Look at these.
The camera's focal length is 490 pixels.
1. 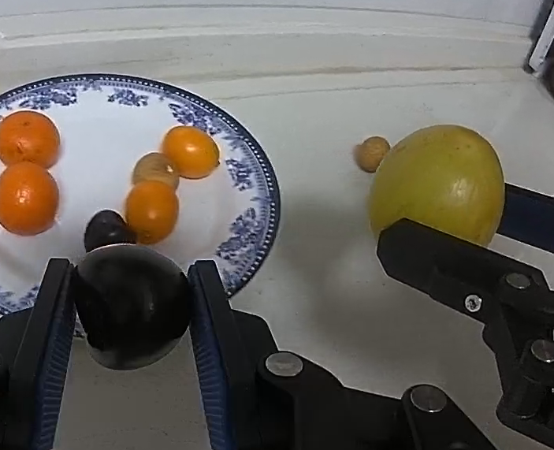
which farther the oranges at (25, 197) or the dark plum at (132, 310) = the oranges
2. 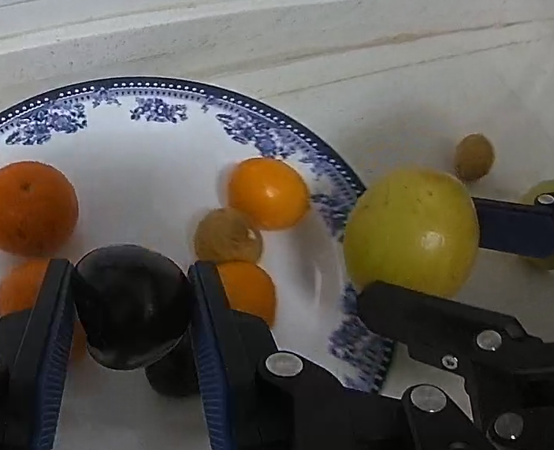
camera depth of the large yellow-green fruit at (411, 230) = 141 millimetres
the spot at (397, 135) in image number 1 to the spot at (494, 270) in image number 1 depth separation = 290 millimetres
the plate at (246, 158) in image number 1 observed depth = 318 millimetres
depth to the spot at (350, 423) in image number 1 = 73 millimetres
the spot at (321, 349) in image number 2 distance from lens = 190 millimetres
